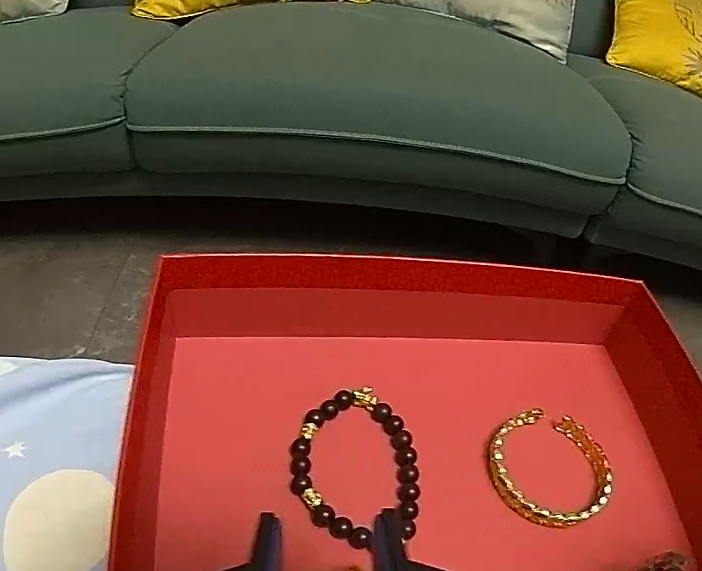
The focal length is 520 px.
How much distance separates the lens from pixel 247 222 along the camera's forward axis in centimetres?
99.0

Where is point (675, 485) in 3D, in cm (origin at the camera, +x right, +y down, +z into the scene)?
(16.0, 8.7, 20.7)

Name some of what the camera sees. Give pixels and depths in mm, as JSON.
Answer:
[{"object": "red tray", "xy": [669, 424], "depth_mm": 220}]

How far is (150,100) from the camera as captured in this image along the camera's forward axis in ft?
2.066

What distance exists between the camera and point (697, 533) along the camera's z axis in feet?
0.610

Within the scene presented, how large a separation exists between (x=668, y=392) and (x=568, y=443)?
6.1 centimetres

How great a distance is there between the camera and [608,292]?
25.3 centimetres

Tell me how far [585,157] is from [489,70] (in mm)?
184

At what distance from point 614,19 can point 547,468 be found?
3.745 ft

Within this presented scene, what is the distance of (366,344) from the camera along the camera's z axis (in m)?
0.251

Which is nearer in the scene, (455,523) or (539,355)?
(455,523)

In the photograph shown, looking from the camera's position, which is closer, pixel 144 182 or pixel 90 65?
pixel 90 65

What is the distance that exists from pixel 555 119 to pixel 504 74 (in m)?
0.107

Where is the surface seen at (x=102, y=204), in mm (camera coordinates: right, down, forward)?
(-504, -187, 999)

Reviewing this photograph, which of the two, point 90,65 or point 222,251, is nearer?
point 90,65

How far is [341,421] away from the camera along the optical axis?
0.709ft

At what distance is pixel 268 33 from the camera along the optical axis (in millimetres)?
721

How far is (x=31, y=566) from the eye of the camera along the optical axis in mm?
147
